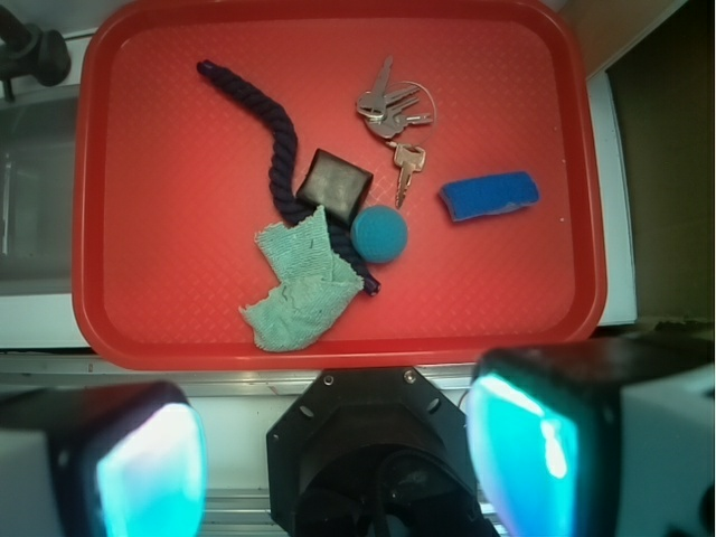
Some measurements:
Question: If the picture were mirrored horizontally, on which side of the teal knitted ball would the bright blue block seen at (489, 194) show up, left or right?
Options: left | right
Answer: left

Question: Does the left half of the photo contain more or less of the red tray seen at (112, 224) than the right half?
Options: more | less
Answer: more

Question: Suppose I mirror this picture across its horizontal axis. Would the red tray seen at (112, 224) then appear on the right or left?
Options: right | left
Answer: left

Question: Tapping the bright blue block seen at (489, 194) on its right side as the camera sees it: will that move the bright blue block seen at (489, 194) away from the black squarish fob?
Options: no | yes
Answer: no

